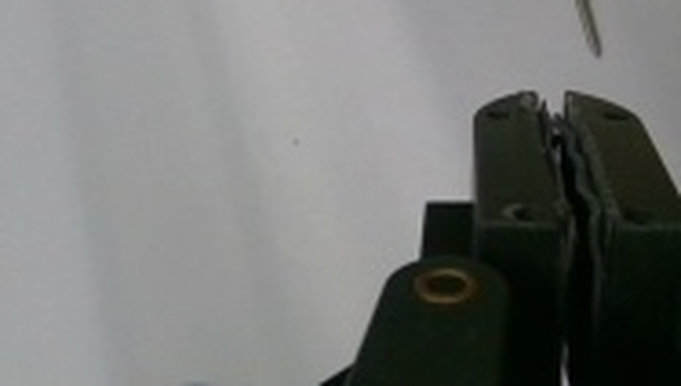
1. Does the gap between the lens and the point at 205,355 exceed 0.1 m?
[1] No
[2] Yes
2
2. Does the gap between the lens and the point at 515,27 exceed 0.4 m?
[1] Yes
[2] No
2
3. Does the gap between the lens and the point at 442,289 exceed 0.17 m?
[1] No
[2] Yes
1
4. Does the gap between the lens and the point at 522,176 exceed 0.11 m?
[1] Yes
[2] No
2
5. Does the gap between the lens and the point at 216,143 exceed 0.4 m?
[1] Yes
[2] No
2
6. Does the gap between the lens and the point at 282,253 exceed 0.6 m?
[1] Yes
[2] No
2
